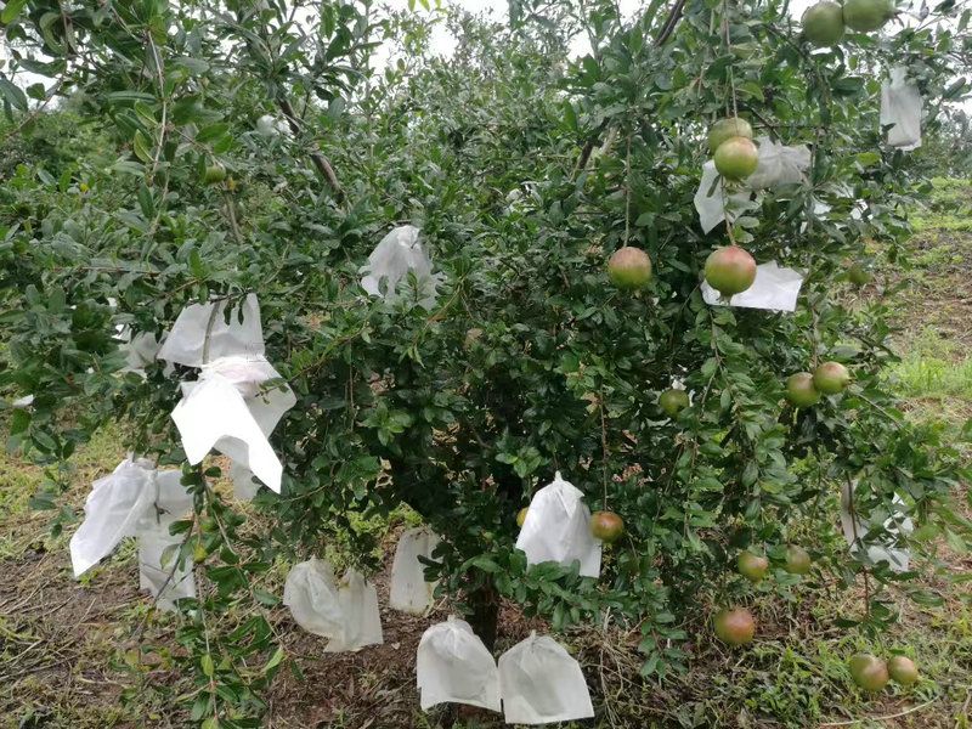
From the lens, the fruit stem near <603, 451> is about 2.03 m away.
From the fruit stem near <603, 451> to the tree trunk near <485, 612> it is 0.71 m.
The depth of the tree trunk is 2.53 m.
